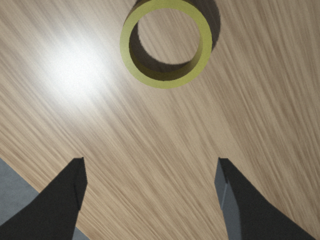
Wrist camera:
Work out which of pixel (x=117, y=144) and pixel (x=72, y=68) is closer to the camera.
Pixel (x=72, y=68) is nearer the lens.
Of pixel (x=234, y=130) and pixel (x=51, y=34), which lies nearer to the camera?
Looks like pixel (x=51, y=34).
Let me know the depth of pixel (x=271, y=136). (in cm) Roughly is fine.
It's about 39 centimetres away.
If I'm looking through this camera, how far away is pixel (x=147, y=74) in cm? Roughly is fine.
Around 32 centimetres.
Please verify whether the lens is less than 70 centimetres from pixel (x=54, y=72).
Yes.
